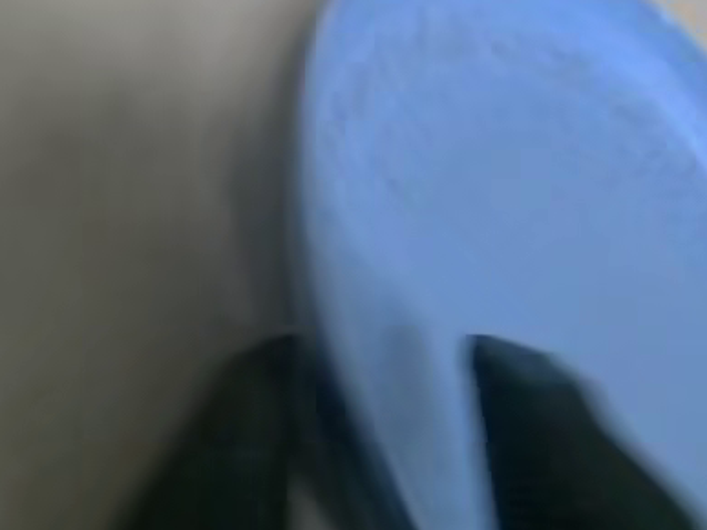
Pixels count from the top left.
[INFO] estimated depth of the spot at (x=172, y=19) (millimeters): 121
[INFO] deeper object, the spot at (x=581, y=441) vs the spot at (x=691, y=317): spot at (x=691, y=317)
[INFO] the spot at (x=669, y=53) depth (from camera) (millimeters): 209
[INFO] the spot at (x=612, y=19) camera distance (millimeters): 198
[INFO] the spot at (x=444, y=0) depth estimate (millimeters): 161
